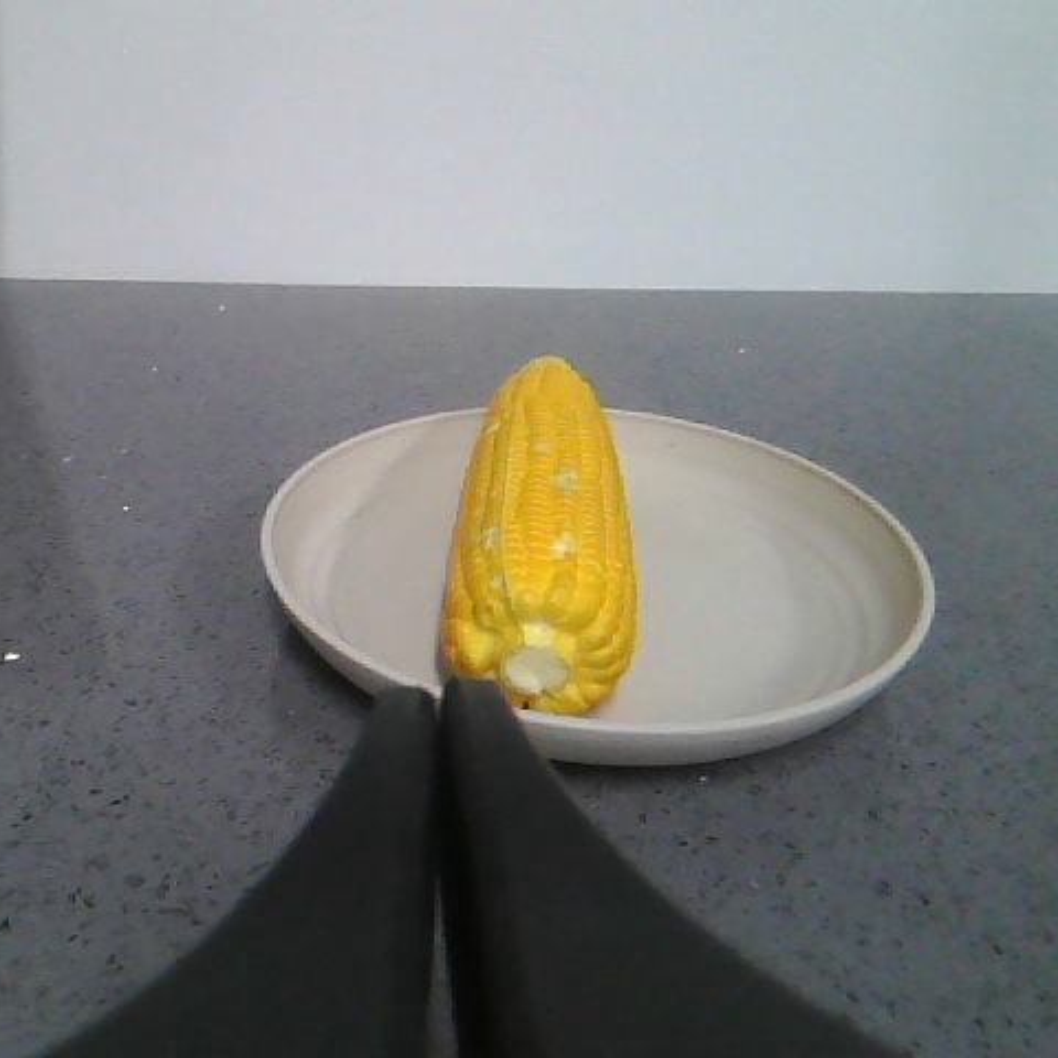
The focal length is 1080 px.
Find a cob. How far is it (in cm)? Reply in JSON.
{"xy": [538, 600], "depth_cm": 26.5}
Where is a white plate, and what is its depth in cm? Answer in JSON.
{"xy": [783, 585], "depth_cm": 33.8}
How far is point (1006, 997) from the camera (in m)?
0.213
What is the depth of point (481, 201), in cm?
64.5
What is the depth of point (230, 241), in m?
0.651
